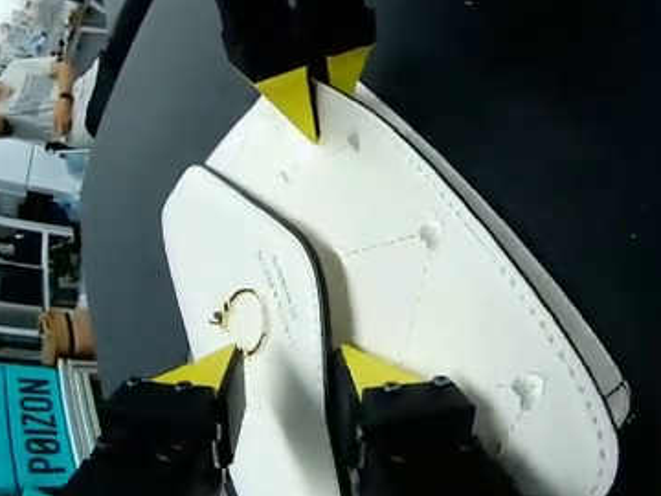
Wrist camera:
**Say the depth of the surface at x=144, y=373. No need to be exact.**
roughly 32 centimetres

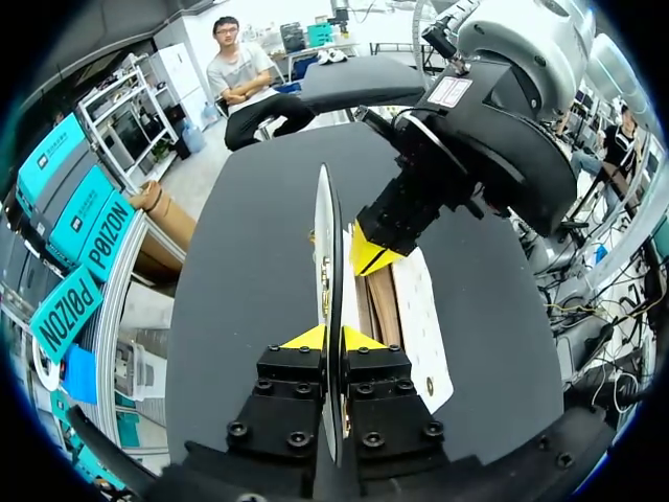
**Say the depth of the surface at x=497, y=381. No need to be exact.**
roughly 21 centimetres

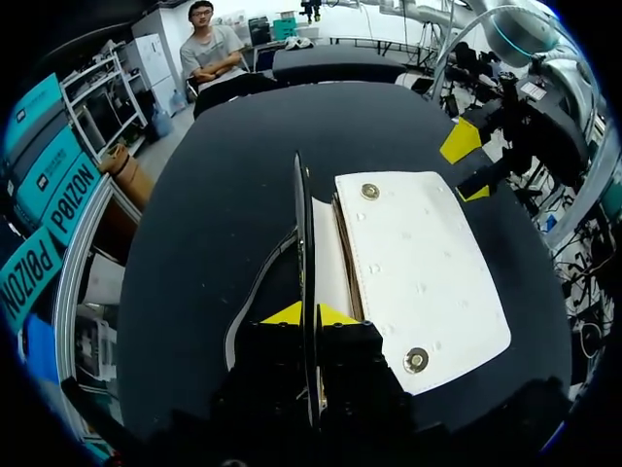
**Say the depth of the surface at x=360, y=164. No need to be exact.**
roughly 30 centimetres

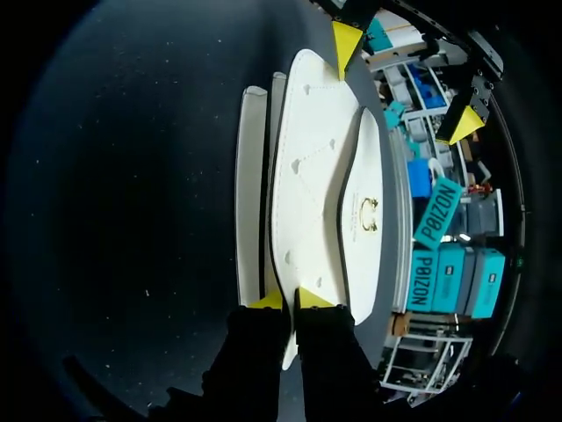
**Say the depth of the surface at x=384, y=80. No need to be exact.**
roughly 232 centimetres

